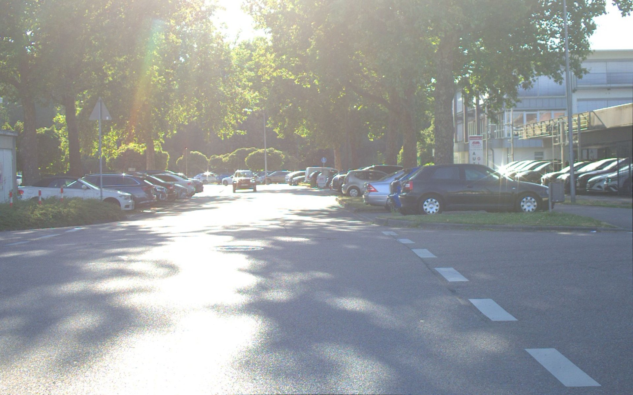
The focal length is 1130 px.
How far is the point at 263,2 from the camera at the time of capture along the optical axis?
50.8 metres

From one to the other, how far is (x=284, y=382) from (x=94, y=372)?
143cm

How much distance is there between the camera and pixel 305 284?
13.7 metres

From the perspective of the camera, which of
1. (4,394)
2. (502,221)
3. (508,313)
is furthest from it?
(502,221)

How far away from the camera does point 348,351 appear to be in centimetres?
940

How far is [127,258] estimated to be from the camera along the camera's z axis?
17.1 metres

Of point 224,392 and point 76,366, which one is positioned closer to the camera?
point 224,392

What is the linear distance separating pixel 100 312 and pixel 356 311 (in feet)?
8.52

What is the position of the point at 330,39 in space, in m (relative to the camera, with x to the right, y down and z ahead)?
(0.65, -6.33, 46.48)

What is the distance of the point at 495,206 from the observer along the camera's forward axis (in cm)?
2925

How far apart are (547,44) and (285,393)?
41.8m

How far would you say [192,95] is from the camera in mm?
78718

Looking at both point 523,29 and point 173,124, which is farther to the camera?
point 173,124

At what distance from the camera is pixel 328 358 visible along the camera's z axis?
8.95 metres

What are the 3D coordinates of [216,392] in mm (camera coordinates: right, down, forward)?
(-667, 1343, 7669)

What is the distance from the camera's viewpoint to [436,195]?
29.2m

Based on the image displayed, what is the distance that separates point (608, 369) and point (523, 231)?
1504 centimetres

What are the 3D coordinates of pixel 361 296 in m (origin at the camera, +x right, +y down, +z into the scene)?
(0.54, 1.15, 12.77)

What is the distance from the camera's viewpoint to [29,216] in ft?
101

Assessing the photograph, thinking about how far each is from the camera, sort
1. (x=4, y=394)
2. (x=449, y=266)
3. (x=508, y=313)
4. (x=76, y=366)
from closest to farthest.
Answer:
1. (x=4, y=394)
2. (x=76, y=366)
3. (x=508, y=313)
4. (x=449, y=266)

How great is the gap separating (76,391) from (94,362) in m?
1.09

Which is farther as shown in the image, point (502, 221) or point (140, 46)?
point (140, 46)

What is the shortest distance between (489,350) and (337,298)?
130 inches
